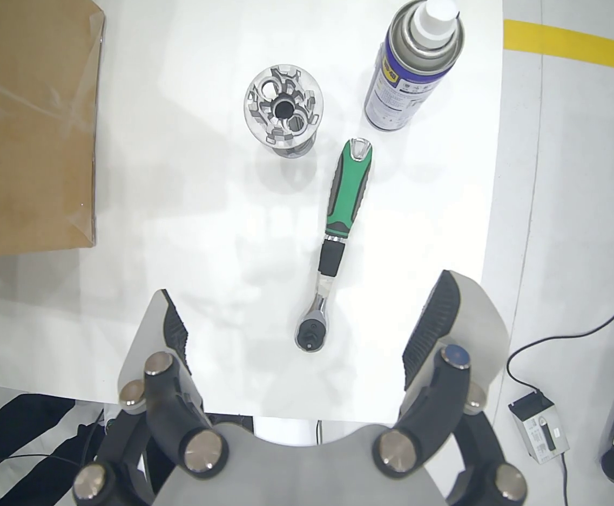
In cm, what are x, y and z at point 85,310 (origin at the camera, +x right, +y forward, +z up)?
(-25.0, 28.8, -6.6)

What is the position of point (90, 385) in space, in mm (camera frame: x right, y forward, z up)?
(-258, 299, -160)

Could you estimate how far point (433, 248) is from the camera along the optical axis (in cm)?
25.2

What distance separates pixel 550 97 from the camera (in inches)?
29.88

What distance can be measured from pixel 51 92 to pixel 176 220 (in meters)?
0.14

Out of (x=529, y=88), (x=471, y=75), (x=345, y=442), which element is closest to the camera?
(x=345, y=442)

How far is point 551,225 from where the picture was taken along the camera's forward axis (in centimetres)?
79.0

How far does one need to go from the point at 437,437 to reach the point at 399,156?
0.23 meters

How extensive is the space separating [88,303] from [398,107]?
36.5 cm

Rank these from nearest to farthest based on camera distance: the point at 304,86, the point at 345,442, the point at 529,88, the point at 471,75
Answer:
the point at 345,442 → the point at 304,86 → the point at 471,75 → the point at 529,88

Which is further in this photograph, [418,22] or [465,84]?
[465,84]

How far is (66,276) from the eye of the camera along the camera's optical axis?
0.934 ft

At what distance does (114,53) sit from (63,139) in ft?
0.34

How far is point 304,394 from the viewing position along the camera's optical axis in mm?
280

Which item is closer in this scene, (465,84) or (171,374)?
(171,374)

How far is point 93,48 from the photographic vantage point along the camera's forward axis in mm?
238

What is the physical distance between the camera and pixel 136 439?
0.230 ft

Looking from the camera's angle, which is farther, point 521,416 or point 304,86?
point 521,416

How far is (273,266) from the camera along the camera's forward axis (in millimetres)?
266

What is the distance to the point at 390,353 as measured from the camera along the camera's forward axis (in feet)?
0.87

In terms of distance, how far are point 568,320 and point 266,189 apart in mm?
1120

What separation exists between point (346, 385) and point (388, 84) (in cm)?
27.8

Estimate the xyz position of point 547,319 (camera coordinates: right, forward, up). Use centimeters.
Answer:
(81.1, 81.1, -22.8)
